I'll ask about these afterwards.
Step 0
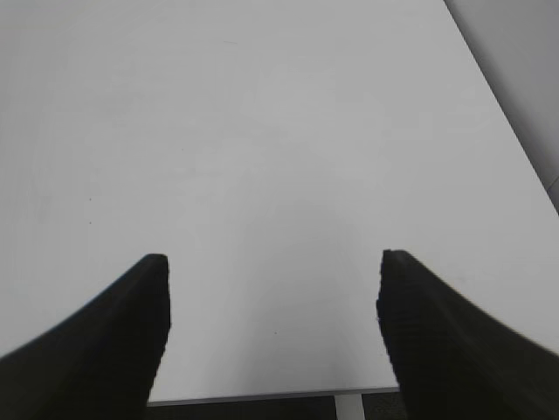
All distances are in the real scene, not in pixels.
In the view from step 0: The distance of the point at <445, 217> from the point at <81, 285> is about 0.336m.
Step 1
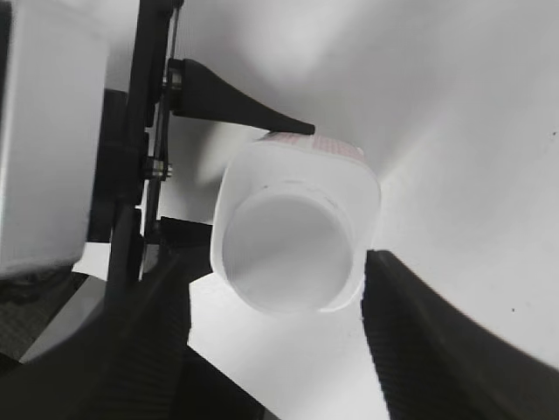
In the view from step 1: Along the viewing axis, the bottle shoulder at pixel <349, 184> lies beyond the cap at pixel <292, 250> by 0.021m.
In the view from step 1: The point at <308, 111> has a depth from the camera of 0.235m.
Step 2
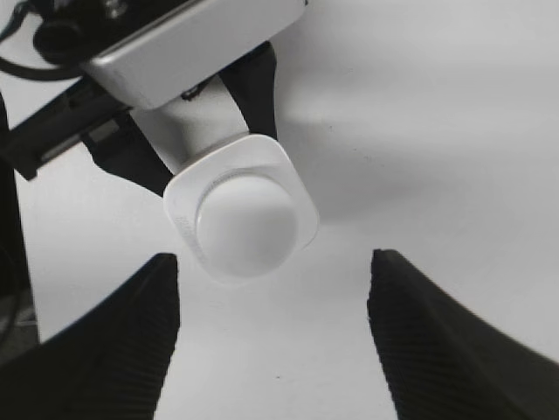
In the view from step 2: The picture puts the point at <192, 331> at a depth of 0.290m.
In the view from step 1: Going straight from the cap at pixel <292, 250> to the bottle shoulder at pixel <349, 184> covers 0.035m.
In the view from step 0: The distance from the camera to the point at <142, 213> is 0.411m.
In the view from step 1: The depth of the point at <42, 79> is 0.105m.
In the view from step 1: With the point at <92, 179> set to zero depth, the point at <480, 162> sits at 0.111m.
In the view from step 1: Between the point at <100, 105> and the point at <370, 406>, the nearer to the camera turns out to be the point at <100, 105>.
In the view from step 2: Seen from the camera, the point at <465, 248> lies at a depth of 0.298m.
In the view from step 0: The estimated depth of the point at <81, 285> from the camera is 0.367m.
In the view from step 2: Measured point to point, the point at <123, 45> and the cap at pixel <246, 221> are 0.071m apart.
